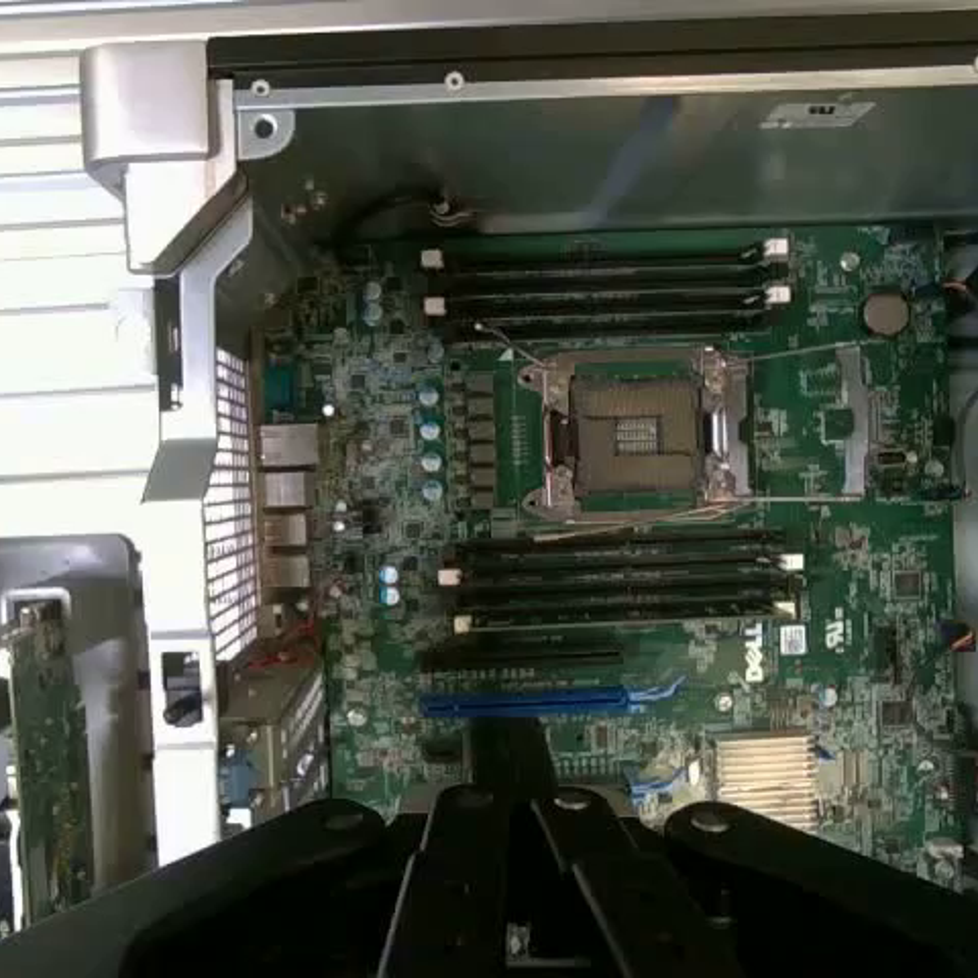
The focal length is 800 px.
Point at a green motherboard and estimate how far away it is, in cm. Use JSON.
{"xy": [799, 703], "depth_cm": 35.7}
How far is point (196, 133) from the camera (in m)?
0.204
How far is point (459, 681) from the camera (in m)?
0.357
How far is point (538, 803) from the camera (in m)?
0.109
